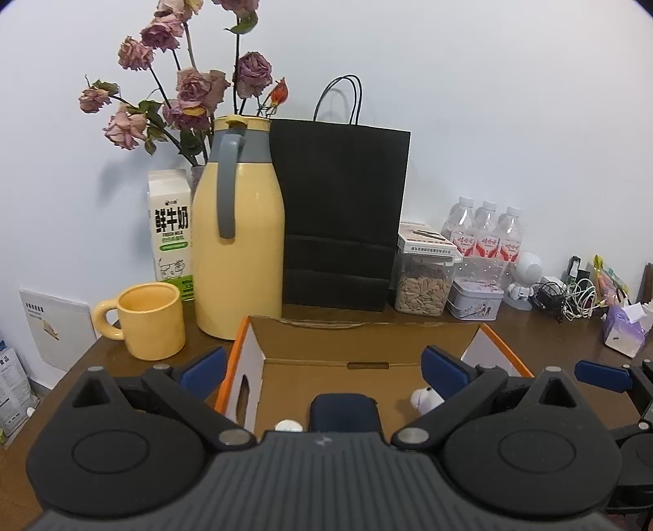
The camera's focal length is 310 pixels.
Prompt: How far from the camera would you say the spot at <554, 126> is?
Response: Approx. 523 mm.

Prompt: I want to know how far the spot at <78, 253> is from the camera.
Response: Approx. 652 mm.

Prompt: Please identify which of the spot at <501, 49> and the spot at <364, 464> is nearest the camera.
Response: The spot at <364, 464>.

